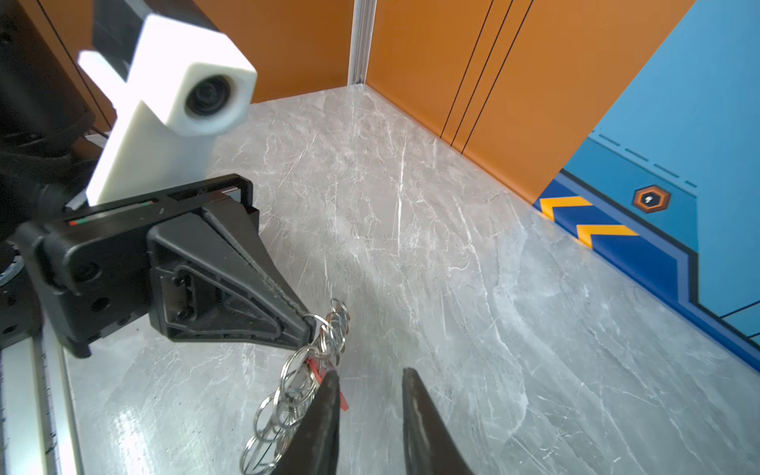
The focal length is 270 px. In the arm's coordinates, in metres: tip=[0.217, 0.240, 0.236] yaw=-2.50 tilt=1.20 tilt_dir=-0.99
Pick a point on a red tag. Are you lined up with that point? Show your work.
Red tag: at (312, 361)
Spot straight below the gripper: (332, 448)
Error right in the image ≈ -0.021 m
Error up in the image ≈ 0.017 m
Image right, in the arm's axes = (cos(yaw), sin(yaw)) = (cos(-2.50), sin(-2.50)) = (-0.801, -0.598)
Image up, in the arm's axes = (-sin(yaw), cos(yaw)) = (0.598, -0.801)
Move = error right * image right + error up * image up = -0.021 * (-0.801, -0.598) + 0.017 * (0.598, -0.801) = (0.027, -0.001) m
Target = tip + move = (0.217, 0.240) + (0.027, -0.001) = (0.244, 0.239) m
Length of the move = sqrt(0.027^2 + (-0.001)^2) = 0.027 m
Lined up (within 0.02 m)? 0.027 >= 0.02, so no
